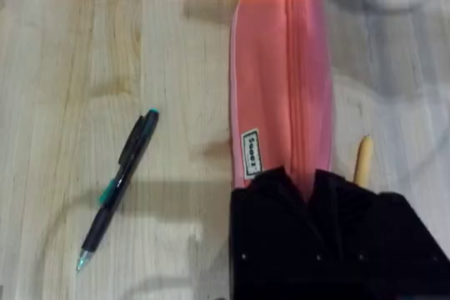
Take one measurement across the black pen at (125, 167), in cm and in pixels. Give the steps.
Real size ≈ 14.5 cm
Opposite edges: (76, 269), (153, 110)
Size in pixels = √((153 − 76)² + (269 − 110)²) = 177 px
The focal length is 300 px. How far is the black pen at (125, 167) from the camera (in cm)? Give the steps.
Depth = focal length × real size ÷ size in pixels = 300 × 14.5 ÷ 177 = 24.6 cm
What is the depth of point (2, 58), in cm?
27.8
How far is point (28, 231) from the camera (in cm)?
24.8
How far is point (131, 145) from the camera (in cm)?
26.2
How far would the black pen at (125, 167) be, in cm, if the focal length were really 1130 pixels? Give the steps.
Depth = focal length × real size ÷ size in pixels = 1130 × 14.5 ÷ 177 = 92.6 cm
